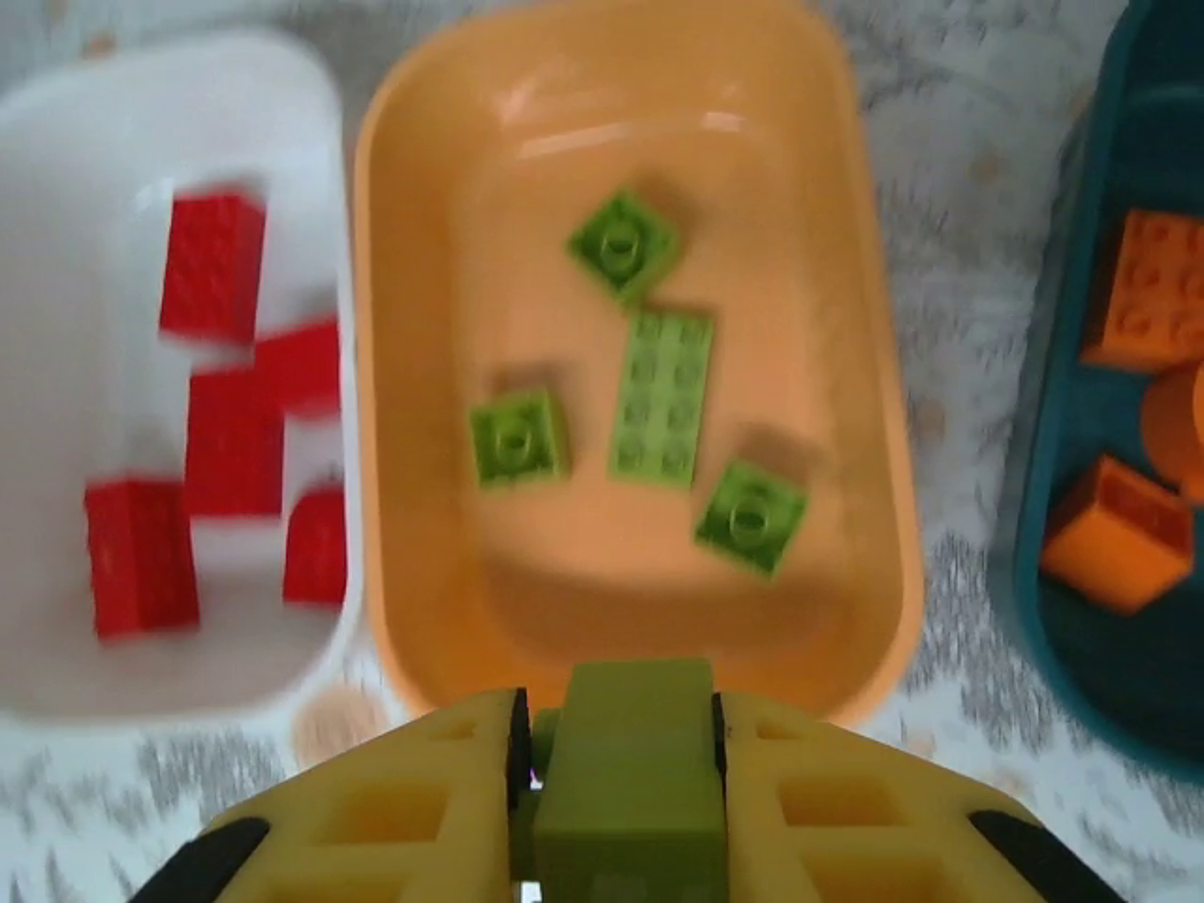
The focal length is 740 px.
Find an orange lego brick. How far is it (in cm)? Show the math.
Position in the image: (1148, 320)
Opposite edges: (1140, 369), (1164, 213)
Span in the image = √((1164 − 1140)² + (369 − 213)²) = 158 px
True span ≈ 5.1 cm
Distance from the camera = focal length × true span / span in the image = 740 × 5.1 / 158 = 23.9 cm
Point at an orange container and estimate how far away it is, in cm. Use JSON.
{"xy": [708, 104], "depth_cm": 28.6}
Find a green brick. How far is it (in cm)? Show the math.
Position in the image: (749, 522)
Opposite edges: (732, 557), (773, 476)
Span in the image = √((773 − 732)² + (557 − 476)²) = 91 px
True span ≈ 3.1 cm
Distance from the camera = focal length × true span / span in the image = 740 × 3.1 / 91 = 25.2 cm
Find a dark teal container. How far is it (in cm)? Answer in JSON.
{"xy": [1125, 676], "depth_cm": 24.2}
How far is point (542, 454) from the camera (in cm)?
26.9
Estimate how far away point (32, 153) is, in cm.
28.6
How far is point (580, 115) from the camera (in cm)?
28.9
